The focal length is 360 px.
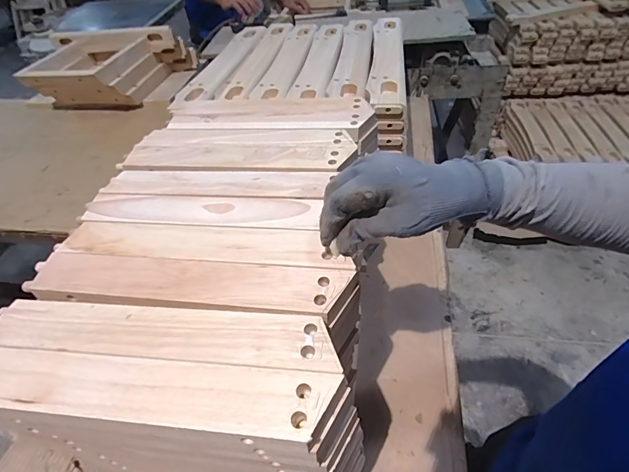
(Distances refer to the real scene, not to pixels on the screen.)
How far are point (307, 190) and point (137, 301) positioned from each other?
0.627 ft

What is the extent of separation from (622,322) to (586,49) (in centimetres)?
111.7

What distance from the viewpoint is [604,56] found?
5.016ft

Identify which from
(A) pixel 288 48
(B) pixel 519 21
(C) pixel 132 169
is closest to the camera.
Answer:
(C) pixel 132 169

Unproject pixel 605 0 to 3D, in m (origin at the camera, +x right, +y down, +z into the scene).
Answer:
(1.193, -0.967, 1.479)

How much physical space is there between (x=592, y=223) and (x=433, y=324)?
1.003 feet

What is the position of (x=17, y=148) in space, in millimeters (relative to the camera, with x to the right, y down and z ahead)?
(-883, -261, 1073)

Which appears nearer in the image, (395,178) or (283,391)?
(283,391)

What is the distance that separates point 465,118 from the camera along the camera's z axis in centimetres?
205.3

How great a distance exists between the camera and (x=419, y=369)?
51.2 centimetres

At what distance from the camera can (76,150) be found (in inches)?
40.42

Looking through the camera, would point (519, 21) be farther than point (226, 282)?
Yes

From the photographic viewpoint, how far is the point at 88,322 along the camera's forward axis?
291 mm

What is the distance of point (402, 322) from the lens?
573 mm

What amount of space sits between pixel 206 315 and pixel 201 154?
238 mm

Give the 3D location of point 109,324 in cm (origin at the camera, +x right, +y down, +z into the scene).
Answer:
(-16.4, 7.1, 28.8)

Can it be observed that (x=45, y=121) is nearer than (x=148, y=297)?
No

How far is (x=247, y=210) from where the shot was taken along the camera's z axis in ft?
1.217

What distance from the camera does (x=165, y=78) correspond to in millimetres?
1302

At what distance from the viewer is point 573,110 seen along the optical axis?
1.549 m

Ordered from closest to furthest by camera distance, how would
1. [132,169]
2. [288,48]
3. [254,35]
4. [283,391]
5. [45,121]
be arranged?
[283,391], [132,169], [288,48], [254,35], [45,121]

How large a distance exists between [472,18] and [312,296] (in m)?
1.292

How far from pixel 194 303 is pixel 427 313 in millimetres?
407
